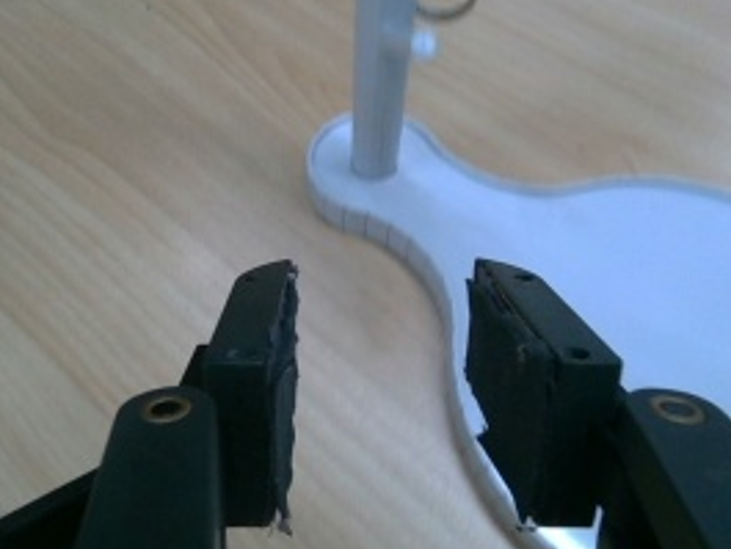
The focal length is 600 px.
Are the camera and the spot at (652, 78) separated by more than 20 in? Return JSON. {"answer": false}
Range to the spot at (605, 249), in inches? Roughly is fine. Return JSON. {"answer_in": 9}
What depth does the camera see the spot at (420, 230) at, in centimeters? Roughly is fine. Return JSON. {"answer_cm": 24}
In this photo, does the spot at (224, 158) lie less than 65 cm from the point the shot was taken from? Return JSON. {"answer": true}
